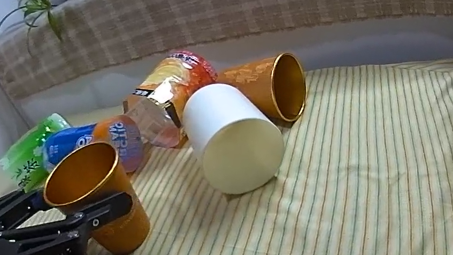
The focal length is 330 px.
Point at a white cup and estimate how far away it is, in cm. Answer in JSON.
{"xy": [236, 145], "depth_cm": 26.4}
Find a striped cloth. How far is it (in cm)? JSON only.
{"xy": [426, 184], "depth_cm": 22.5}
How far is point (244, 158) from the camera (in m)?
0.27
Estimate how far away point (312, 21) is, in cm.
37.6
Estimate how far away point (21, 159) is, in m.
0.41
